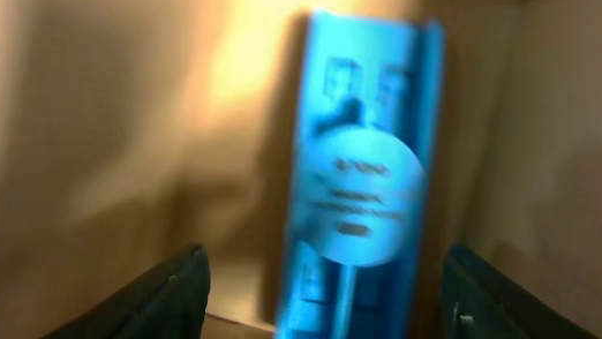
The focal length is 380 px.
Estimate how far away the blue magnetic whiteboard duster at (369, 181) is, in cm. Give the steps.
Real span ≈ 5.1 cm
Edge pixels: (293, 173), (426, 187)
Span in the image = sqrt((426 - 293)^2 + (187 - 173)^2) = 134 px
Distance from the camera = focal length * real span / span in the image = 380 * 5.1 / 134 = 14.5 cm
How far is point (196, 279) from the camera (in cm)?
9.0
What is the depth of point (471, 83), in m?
0.165
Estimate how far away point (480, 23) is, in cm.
16.5
